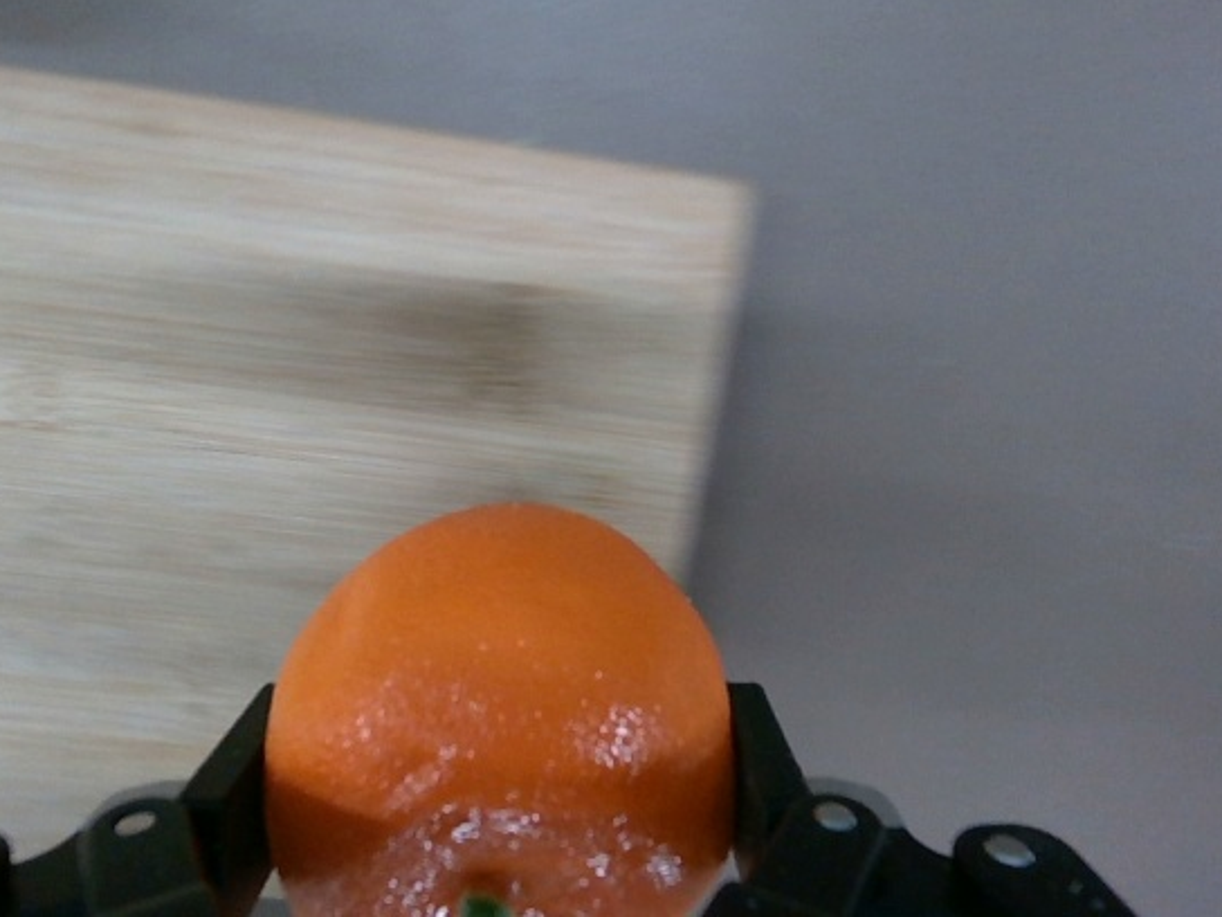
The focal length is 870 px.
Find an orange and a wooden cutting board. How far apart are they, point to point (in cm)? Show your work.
Orange: at (497, 738), depth ≈ 10.8 cm
Wooden cutting board: at (178, 349), depth ≈ 22.8 cm
Offset in the image plane ≈ 10.8 cm
Depth offset = 22.8 - 10.8 = 12.0 cm
Distance = sqrt(offset in the image plane^2 + depth offset^2) = sqrt(10.8^2 + 12.0^2) = 16.1 cm
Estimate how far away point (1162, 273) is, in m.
0.252
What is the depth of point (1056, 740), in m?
0.290
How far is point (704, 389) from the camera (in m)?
0.241
